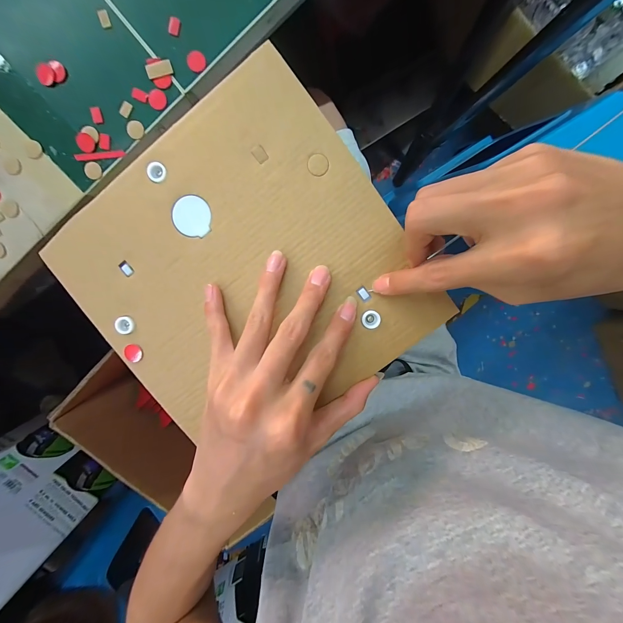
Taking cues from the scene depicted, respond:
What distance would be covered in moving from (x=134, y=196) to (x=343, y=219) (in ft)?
0.477

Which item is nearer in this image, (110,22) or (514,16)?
(110,22)

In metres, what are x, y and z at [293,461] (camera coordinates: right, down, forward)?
(-0.010, 0.084, 0.148)

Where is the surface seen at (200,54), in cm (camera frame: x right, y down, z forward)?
(-8.7, -20.2, 20.8)

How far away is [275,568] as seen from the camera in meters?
0.215

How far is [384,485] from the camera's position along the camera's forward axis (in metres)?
0.203

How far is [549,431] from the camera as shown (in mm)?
207

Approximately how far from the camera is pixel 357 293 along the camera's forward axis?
18.6cm

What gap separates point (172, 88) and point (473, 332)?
3.890 ft

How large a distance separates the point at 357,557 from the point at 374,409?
0.628ft

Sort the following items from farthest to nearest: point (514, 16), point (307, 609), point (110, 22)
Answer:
1. point (514, 16)
2. point (110, 22)
3. point (307, 609)

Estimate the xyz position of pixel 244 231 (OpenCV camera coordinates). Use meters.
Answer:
(-0.046, -0.054, 0.181)

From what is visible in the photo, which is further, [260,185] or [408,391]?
[408,391]

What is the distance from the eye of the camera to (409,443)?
0.244 metres

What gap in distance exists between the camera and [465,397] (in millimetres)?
284

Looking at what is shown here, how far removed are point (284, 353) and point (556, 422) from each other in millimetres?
221

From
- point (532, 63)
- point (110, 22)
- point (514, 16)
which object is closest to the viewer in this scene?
point (110, 22)

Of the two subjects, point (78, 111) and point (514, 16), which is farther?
point (514, 16)

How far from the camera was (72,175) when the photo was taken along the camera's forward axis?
0.723 ft

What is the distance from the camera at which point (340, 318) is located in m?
0.177

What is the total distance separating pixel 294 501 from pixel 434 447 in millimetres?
151

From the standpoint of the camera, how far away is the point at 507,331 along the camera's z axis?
108.1 centimetres

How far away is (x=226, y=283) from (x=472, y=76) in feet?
2.798
